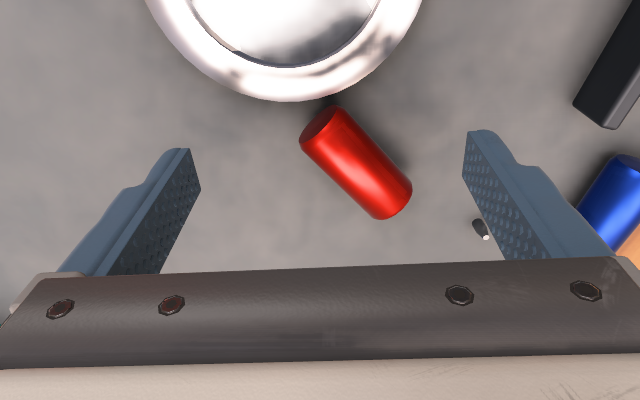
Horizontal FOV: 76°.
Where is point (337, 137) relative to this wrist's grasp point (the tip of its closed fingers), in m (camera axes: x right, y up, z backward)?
(0.004, 0.011, -0.007)

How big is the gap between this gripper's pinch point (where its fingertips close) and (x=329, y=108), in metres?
0.031

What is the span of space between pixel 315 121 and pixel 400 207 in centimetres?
5.5

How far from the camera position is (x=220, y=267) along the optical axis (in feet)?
0.806

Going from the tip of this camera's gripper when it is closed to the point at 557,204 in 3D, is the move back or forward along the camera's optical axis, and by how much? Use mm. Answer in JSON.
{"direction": "back", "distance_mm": 53}

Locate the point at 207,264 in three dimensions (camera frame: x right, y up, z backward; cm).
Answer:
(-6.7, -3.8, -24.5)

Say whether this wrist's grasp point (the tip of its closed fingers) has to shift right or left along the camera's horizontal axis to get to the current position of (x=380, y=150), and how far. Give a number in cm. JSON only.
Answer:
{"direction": "right", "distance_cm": 2.4}

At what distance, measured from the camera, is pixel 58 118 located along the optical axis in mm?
195

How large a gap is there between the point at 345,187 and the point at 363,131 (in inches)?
1.03

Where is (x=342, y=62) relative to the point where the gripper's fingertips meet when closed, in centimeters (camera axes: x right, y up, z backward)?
(0.6, 4.0, -0.2)

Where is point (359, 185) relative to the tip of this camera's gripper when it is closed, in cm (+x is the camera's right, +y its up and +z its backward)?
(1.5, -0.9, -1.8)

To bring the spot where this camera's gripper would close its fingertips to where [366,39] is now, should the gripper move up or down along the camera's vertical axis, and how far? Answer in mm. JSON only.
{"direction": "up", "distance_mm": 48}

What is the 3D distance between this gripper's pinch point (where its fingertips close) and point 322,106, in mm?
37

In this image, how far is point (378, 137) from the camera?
196 mm

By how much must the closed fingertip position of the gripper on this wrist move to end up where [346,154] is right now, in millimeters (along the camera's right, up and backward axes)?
(8, 4, -10)

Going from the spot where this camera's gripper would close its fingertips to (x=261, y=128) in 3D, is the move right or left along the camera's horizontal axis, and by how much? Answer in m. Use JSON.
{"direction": "left", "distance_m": 0.031}

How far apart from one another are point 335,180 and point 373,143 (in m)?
0.024

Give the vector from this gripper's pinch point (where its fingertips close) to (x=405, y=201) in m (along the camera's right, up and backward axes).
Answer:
(0.036, -0.016, -0.025)

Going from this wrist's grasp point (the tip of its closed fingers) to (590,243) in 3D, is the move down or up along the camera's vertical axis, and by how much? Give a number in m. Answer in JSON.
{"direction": "down", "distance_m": 0.025}

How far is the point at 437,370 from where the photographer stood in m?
0.058
